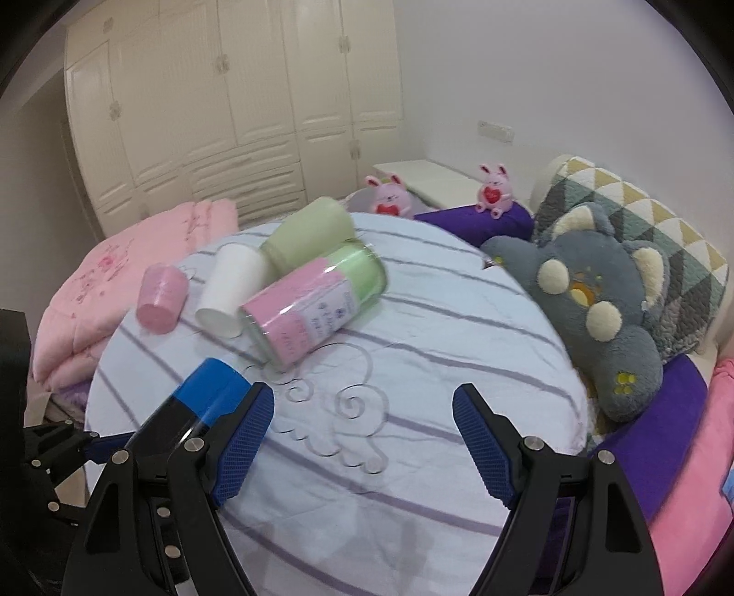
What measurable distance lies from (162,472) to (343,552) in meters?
0.13

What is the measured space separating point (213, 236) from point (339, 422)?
1.07m

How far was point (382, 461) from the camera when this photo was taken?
0.578 feet

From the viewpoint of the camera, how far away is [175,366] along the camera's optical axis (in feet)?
0.82

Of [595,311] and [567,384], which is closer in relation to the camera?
[567,384]

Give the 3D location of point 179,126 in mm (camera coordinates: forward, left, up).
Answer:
(1226, 1161, 1202)

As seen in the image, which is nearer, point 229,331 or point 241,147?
point 229,331

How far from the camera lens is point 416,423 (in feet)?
0.64

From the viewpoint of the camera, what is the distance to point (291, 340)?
8.21 inches

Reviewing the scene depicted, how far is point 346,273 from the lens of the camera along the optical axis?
242mm

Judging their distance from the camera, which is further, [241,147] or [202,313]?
[241,147]

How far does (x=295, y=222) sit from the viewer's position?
12.35 inches

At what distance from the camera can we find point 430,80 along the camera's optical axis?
1.24 meters

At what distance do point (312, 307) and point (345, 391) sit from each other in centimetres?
7.2

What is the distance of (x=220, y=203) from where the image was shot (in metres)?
1.30

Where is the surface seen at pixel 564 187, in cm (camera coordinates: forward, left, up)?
(64.4, -62.6, 39.3)

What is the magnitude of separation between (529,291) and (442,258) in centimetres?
46.9
